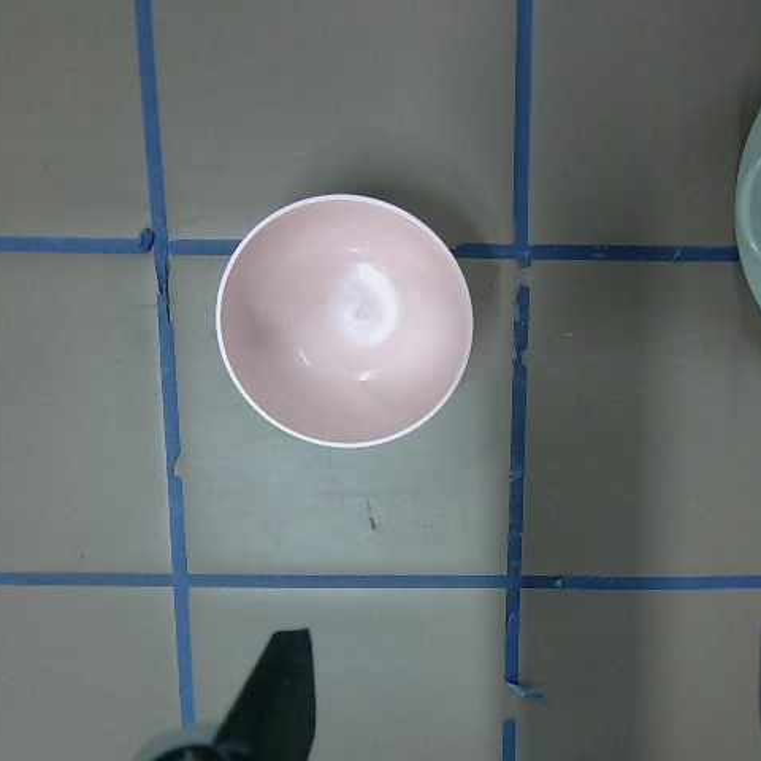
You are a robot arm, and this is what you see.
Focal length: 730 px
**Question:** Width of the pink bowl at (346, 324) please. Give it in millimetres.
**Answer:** 149 millimetres

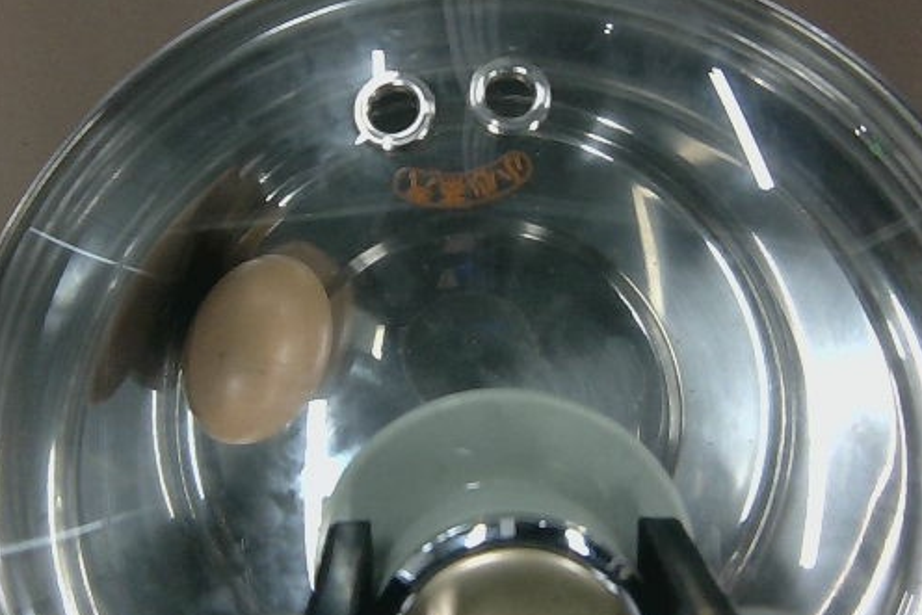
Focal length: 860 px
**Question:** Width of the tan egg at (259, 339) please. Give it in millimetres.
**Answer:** 40 millimetres

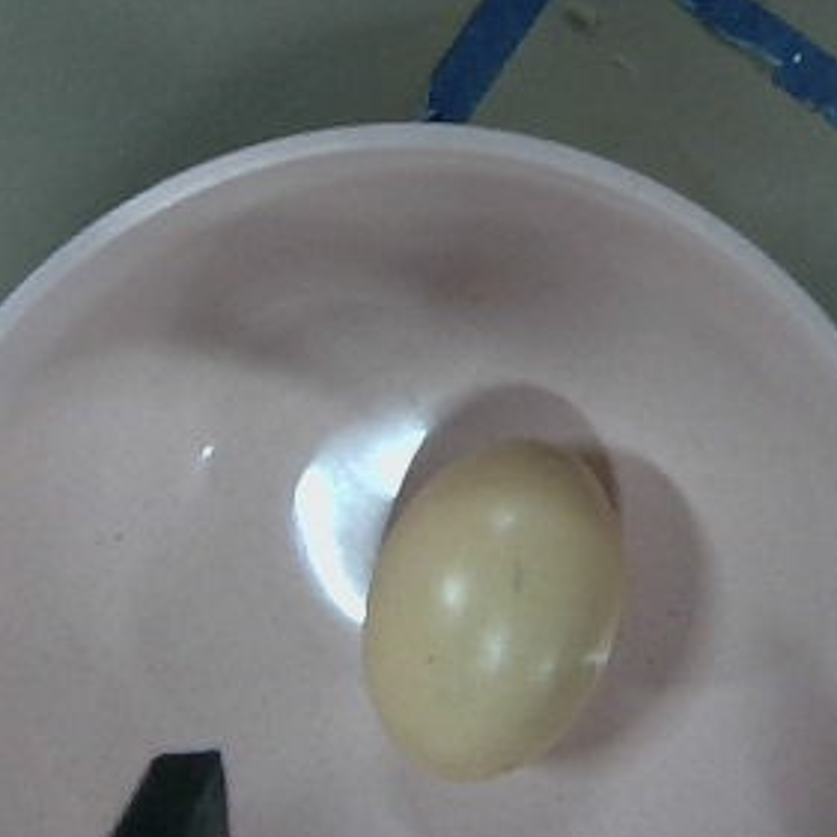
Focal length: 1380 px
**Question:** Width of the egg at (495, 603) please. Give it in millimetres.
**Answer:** 40 millimetres

